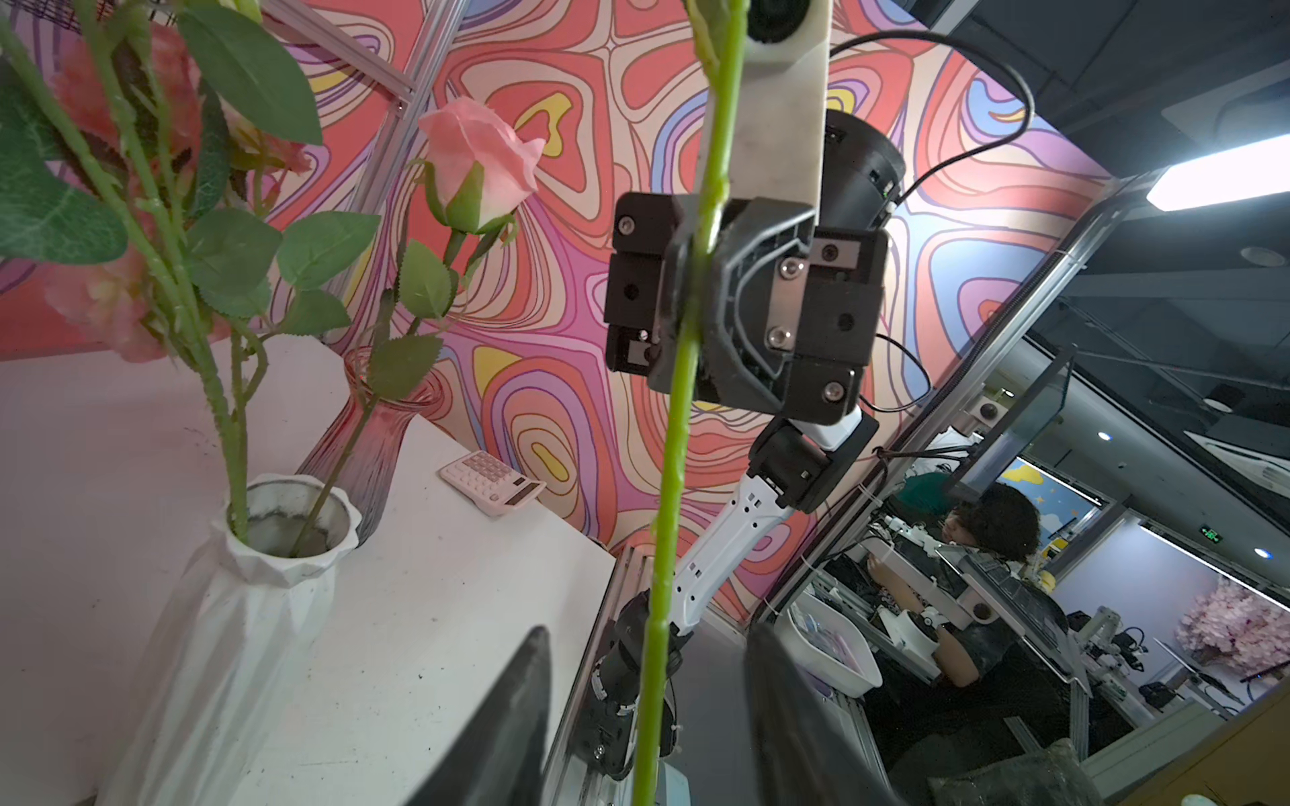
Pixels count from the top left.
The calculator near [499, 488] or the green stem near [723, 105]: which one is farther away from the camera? the calculator
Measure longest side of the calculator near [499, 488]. ~0.142 m
